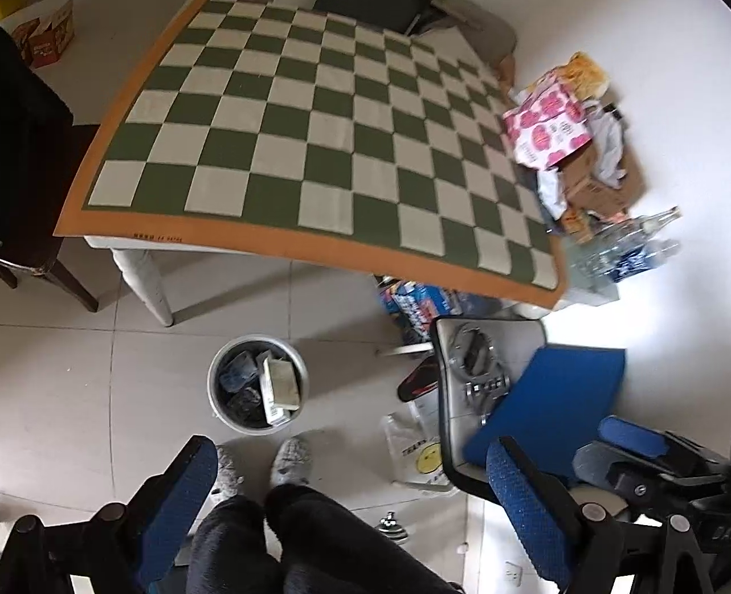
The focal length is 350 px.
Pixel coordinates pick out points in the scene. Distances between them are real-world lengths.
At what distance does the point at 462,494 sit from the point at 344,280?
99.4 centimetres

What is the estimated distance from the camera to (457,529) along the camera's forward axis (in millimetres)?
1177

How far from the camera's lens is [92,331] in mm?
868

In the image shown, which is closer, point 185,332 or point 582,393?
point 582,393

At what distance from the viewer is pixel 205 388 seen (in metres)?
0.978

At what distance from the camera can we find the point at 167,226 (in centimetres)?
37.6

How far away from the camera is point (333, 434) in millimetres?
1101

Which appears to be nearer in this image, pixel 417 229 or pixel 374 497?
pixel 417 229

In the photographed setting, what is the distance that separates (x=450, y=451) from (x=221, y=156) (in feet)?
2.597

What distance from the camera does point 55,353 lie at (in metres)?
0.788

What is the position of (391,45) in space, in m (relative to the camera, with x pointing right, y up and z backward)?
(0.072, 0.638, -0.708)

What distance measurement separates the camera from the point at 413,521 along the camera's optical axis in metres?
1.113

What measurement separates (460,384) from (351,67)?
30.52 inches

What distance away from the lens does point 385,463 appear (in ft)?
3.744

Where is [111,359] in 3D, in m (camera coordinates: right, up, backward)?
(-0.800, -0.174, -0.874)

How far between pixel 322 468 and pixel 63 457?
35.19 inches

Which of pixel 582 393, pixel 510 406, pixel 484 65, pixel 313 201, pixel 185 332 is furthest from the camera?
pixel 484 65

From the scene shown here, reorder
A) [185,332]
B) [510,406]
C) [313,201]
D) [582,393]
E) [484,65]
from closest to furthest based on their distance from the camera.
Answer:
[313,201]
[582,393]
[510,406]
[185,332]
[484,65]

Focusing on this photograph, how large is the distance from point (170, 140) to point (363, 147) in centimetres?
30.2

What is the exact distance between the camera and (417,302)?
45.16 inches

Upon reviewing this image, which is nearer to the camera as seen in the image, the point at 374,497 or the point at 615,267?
the point at 615,267

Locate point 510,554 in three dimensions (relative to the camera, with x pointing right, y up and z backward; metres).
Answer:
(0.568, -0.943, -0.963)

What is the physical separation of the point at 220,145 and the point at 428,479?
3.821ft
